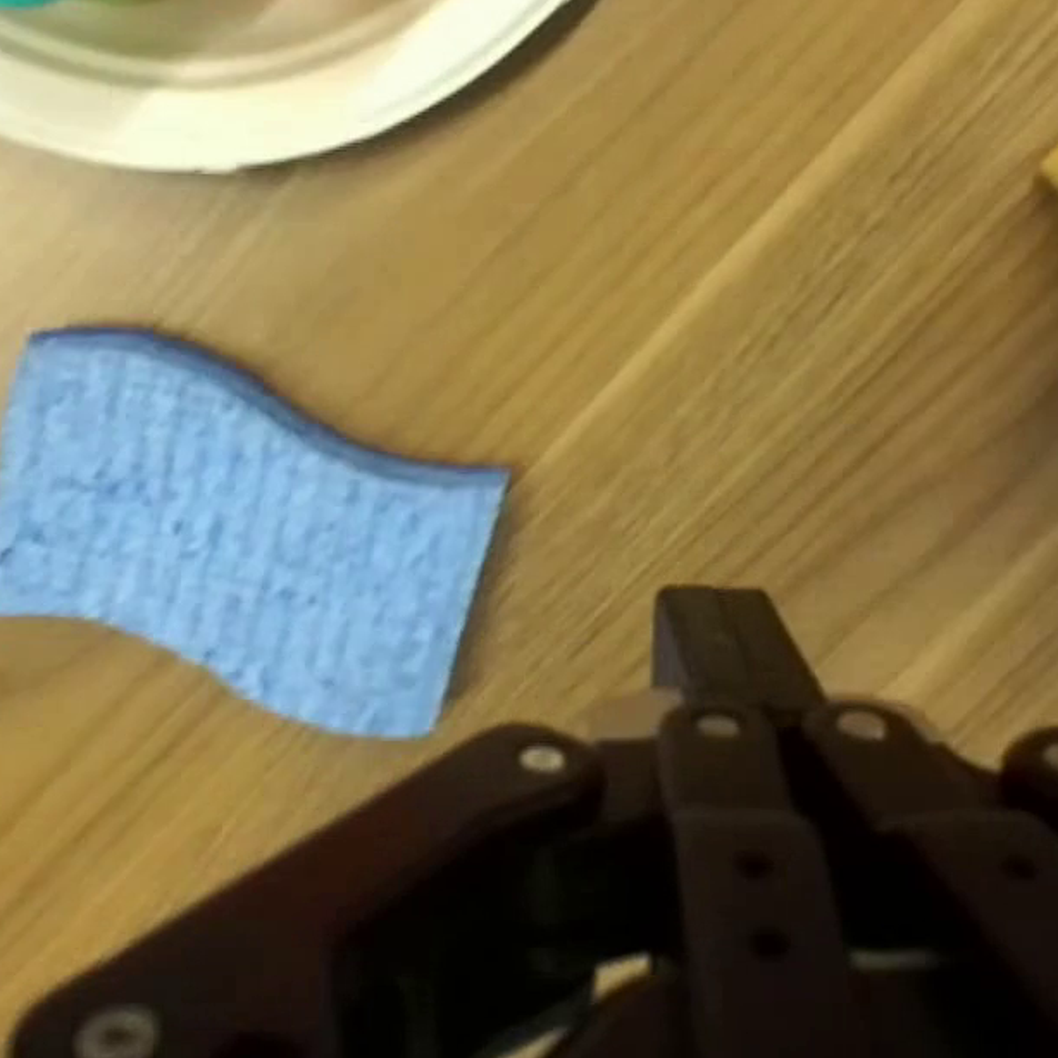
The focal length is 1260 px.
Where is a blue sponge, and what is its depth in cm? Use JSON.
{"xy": [204, 524], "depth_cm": 28.5}
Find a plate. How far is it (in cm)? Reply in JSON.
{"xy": [243, 73], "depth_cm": 26.2}
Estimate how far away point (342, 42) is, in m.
0.262
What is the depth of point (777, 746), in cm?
12.6
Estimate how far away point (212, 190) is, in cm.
28.3
